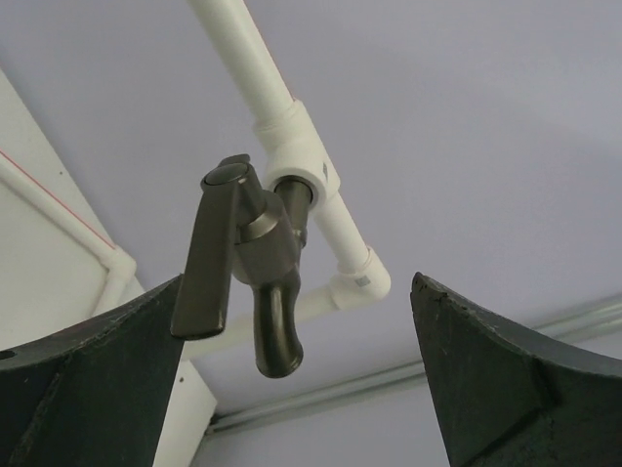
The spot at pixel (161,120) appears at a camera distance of 54 cm.
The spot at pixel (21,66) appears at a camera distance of 53 cm.
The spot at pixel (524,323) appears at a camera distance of 58 cm.
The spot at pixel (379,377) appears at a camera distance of 63 cm.
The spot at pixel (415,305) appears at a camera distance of 15 cm.
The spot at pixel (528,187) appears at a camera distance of 51 cm.
